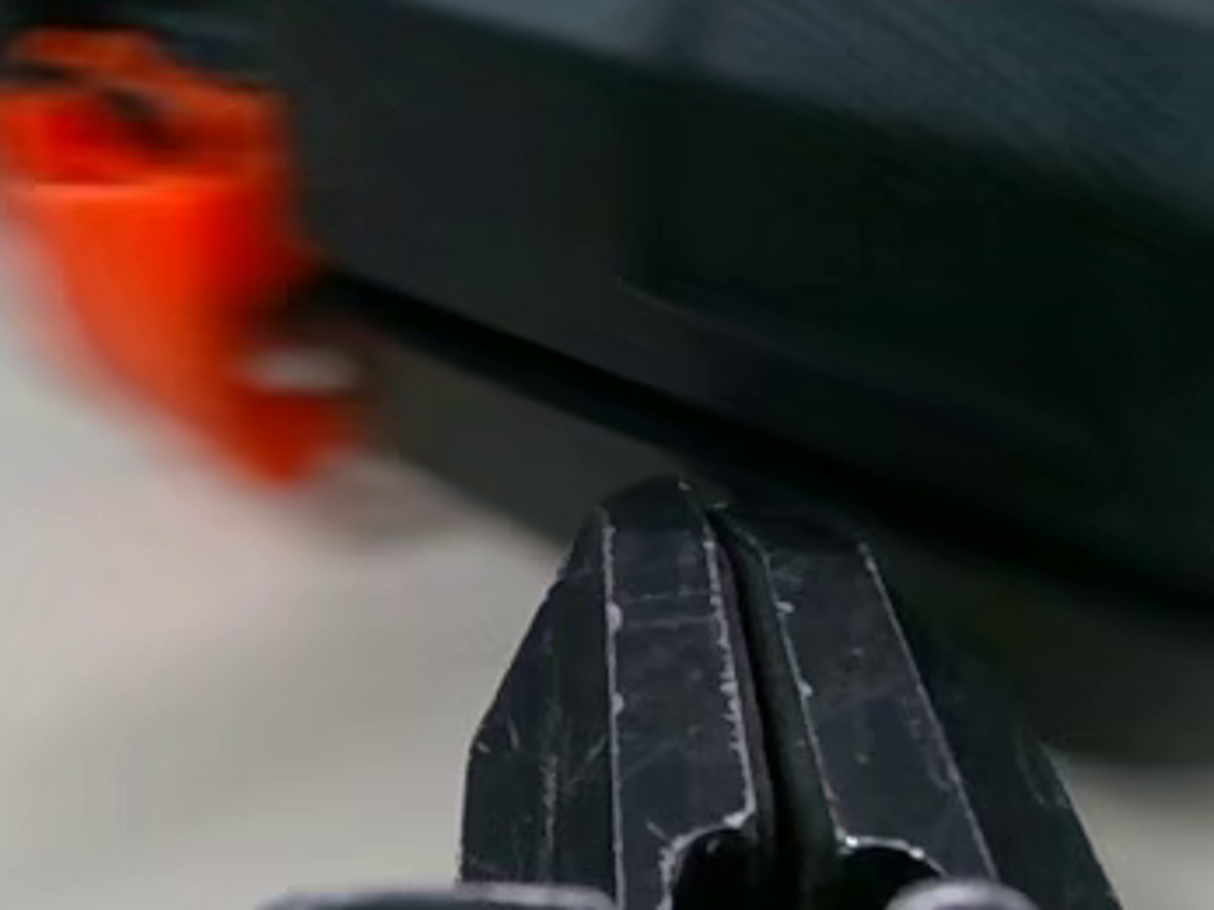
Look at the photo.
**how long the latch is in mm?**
Around 46 millimeters

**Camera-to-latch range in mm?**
Around 114 millimeters

